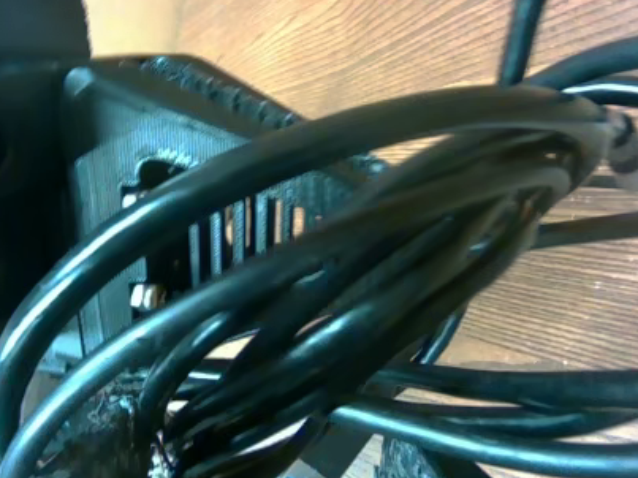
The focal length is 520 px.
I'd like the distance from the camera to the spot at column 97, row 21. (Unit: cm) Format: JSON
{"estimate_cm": 78.7}
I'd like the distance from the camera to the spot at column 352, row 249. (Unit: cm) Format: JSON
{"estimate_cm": 7.6}
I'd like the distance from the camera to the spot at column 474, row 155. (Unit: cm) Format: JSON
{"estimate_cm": 8.2}
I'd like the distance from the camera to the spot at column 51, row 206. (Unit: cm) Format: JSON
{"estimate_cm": 9.7}
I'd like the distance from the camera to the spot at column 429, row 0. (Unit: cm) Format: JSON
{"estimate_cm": 38.7}
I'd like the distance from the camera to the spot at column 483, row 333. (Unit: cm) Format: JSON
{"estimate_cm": 31.0}
